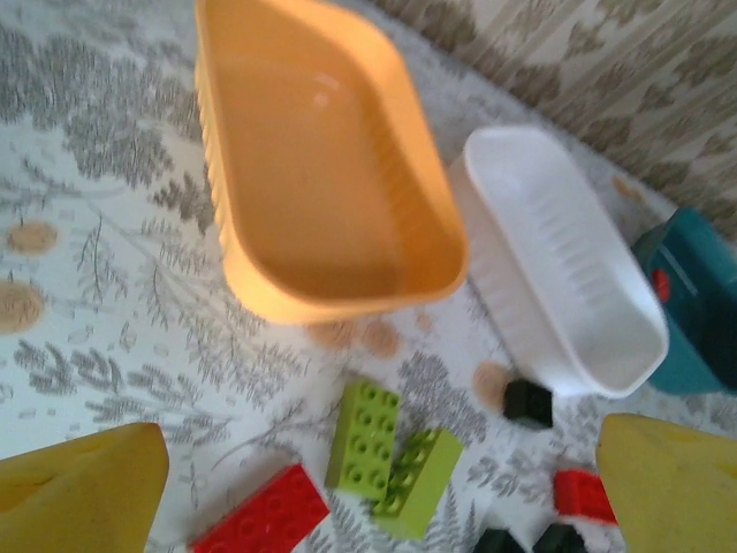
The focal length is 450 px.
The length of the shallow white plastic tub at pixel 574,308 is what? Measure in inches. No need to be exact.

9

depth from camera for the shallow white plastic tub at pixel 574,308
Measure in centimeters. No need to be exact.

45

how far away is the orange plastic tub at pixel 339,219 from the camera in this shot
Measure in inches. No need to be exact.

13

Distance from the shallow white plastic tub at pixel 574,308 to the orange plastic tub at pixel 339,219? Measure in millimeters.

267

